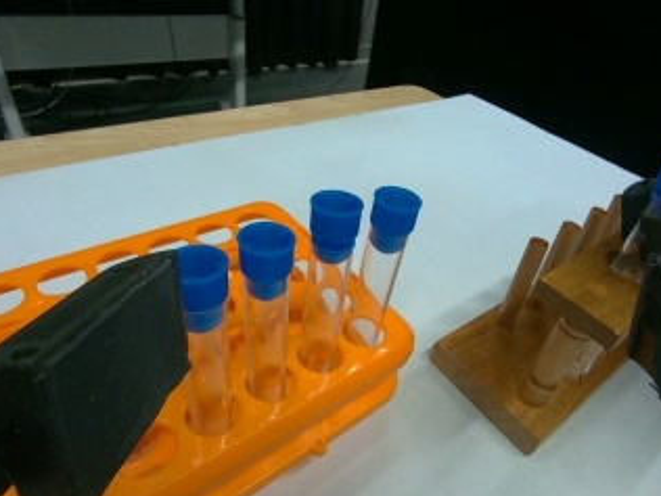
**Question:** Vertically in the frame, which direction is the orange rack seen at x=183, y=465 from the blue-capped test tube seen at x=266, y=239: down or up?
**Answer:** down

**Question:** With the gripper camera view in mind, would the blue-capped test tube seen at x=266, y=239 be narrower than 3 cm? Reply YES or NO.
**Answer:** YES

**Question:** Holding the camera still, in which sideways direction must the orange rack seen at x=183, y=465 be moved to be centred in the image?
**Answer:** right

